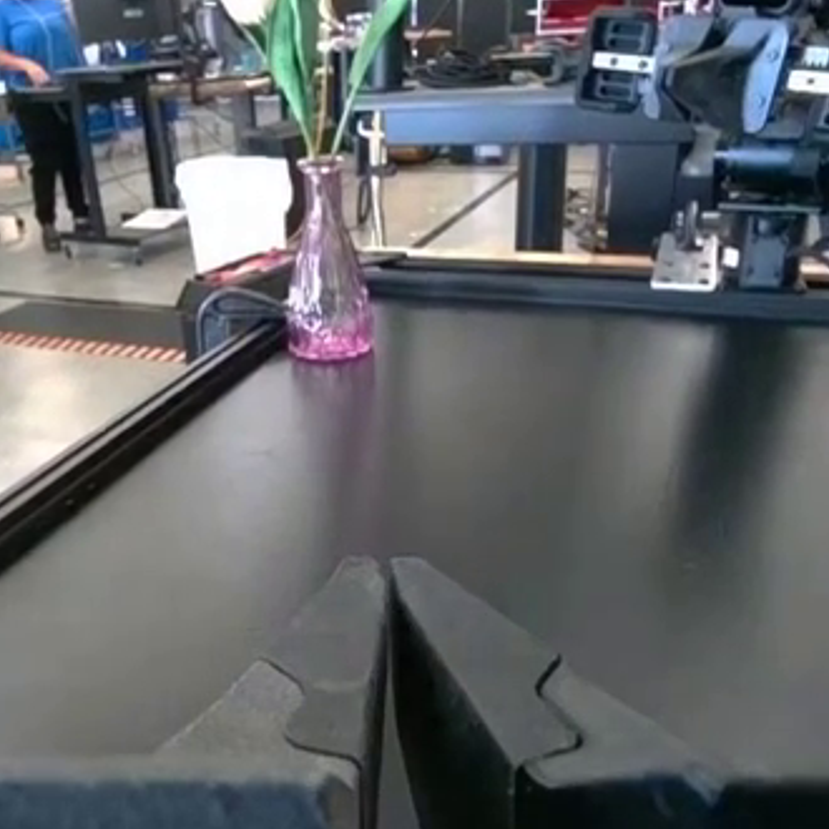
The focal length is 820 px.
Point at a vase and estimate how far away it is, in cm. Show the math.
Pixel: (332, 307)
Opposite edges: (329, 159), (329, 360)
Size in pixels = 360 - 159 = 201 px
True size ≈ 14.2 cm
Distance from the camera = focal length * true size / size in pixels = 820 * 14.2 / 201 = 57.9 cm
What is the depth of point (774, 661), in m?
0.313
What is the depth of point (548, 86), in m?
1.027
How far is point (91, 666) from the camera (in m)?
0.341
